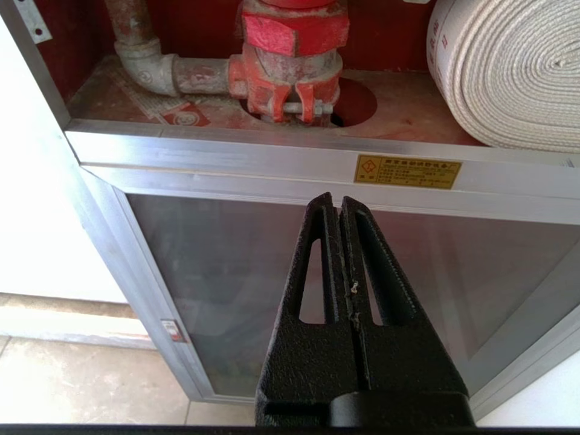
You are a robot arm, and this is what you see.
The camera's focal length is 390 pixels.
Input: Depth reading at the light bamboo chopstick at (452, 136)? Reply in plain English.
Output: I can't answer that: there isn't a light bamboo chopstick in the photo.
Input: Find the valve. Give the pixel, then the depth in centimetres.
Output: (293, 37), 32.1cm
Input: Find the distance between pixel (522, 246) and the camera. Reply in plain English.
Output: It's roughly 42.6cm from the lens.
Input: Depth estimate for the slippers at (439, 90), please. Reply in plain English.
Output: This photo doesn't show any slippers.
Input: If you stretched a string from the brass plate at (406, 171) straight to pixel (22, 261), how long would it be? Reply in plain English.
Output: It comes to 95.9cm.
